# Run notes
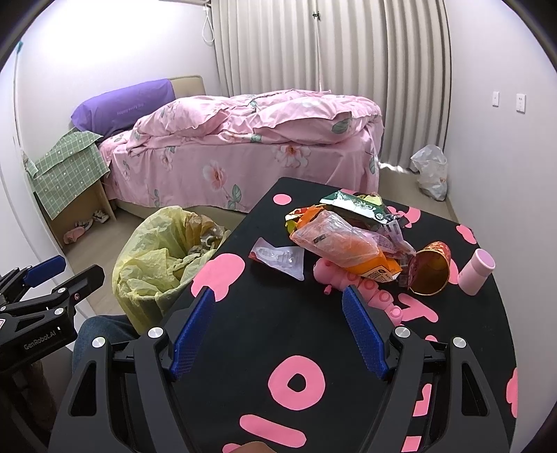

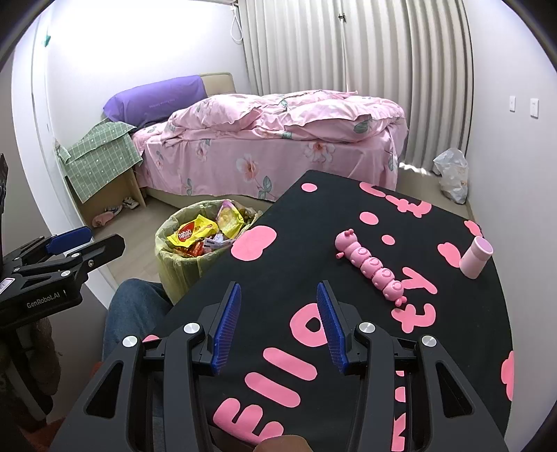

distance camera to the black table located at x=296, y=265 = 12.6 in.
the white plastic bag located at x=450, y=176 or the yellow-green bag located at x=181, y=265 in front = The yellow-green bag.
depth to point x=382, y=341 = 2.6 in.
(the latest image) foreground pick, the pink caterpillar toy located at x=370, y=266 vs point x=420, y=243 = The pink caterpillar toy located at x=370, y=266.
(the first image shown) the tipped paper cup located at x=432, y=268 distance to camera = 11.1 in.
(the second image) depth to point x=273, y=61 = 80.7 in.
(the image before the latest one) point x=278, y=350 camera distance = 8.1 in.
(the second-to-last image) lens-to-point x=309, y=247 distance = 9.5 in.
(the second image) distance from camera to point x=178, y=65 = 63.3 in.
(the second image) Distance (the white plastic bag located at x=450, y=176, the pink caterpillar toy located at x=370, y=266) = 68.1 in.
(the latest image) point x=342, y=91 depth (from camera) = 75.4 in.
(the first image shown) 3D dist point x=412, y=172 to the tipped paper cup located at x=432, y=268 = 83.4 in.
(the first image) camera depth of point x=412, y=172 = 74.9 in.
